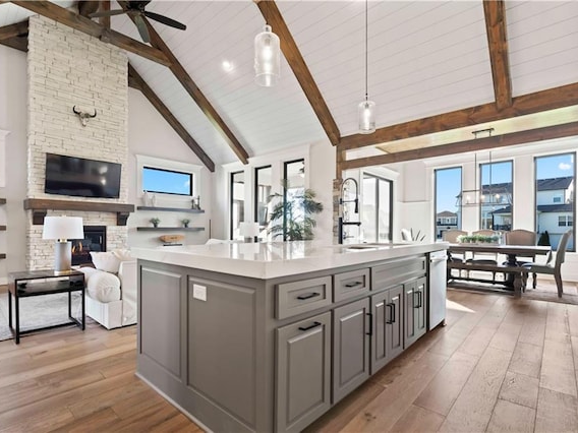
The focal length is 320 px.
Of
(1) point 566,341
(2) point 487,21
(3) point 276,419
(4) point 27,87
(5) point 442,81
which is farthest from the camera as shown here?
(4) point 27,87

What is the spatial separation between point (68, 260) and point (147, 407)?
2324 mm

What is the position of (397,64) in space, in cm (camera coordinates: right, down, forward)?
(160, -226, 488)

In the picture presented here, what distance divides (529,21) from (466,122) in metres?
1.45

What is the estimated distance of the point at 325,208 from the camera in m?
6.75

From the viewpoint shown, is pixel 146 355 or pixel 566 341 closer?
pixel 146 355

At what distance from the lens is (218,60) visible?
611 cm

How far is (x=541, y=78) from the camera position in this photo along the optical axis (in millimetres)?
4379

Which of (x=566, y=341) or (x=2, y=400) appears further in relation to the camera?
(x=566, y=341)

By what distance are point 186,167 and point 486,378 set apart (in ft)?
25.7

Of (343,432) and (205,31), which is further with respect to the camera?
(205,31)

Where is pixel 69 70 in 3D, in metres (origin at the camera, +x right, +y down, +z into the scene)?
(-4.16, -2.76, 6.00)

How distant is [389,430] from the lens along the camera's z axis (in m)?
1.75

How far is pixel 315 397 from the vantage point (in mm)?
1698

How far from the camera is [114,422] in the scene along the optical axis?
5.75 feet

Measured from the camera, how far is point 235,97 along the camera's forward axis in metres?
6.68

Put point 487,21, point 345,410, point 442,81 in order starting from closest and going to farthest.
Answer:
point 345,410 → point 487,21 → point 442,81

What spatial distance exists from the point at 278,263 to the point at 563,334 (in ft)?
11.6

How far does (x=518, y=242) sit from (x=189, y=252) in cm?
689

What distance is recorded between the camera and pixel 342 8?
14.8ft

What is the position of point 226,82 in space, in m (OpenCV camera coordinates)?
(-1.26, -2.69, 6.47)

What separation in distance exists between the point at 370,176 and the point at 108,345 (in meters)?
6.90

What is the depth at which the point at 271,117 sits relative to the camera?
6.80 meters
